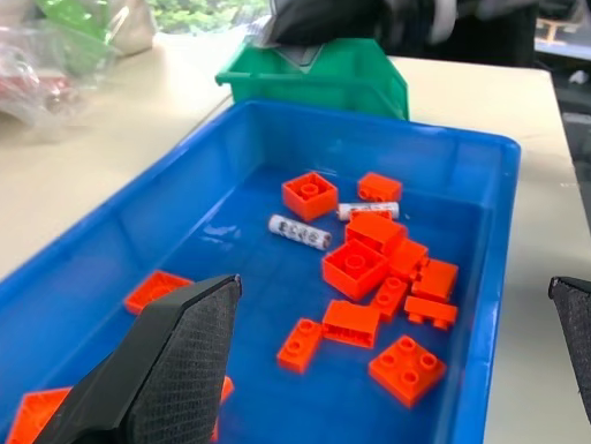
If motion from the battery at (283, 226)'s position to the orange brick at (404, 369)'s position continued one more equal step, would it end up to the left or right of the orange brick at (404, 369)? right
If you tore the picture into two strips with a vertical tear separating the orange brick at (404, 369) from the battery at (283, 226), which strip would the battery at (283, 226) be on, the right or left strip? left
